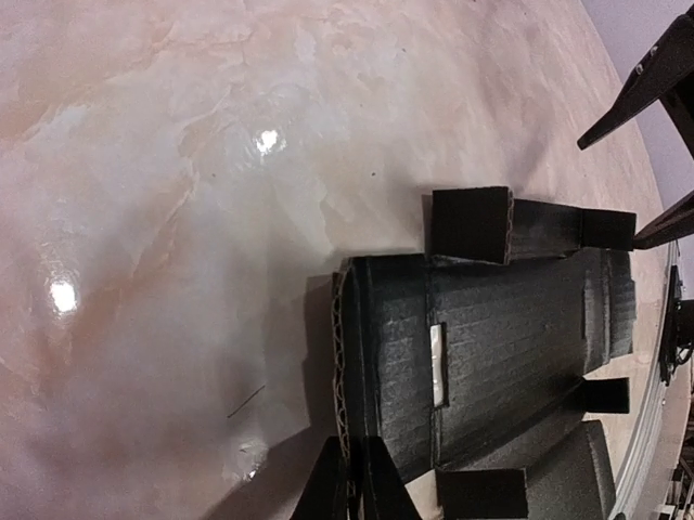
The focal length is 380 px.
Distance of point (74, 280) from the lens?
[A] 1.0 centimeters
[B] 1.9 centimeters
[C] 3.6 centimeters
[D] 7.1 centimeters
Answer: [D]
Find the distance between point (447, 88) and the camera.
[A] 15.0 centimeters
[B] 9.5 centimeters
Answer: [A]
Calculate the distance from point (355, 51) to point (485, 170).
[A] 3.9 centimeters
[B] 7.6 centimeters
Answer: [B]
is point (325, 405) nearer to camera compared to point (485, 170)
[A] Yes
[B] No
Answer: [A]
distance from camera to point (396, 207)?
[A] 12.5 centimeters
[B] 6.4 centimeters
Answer: [A]
Say how far point (396, 207) is from point (447, 88).
[A] 4.3 centimeters
[B] 6.7 centimeters
Answer: [B]
Find the depth of point (403, 113).
[A] 13.3 centimeters
[B] 24.4 centimeters
Answer: [A]
What's the camera depth reading for point (355, 51)?
[A] 2.9 centimeters
[B] 6.0 centimeters
[C] 12.3 centimeters
Answer: [C]
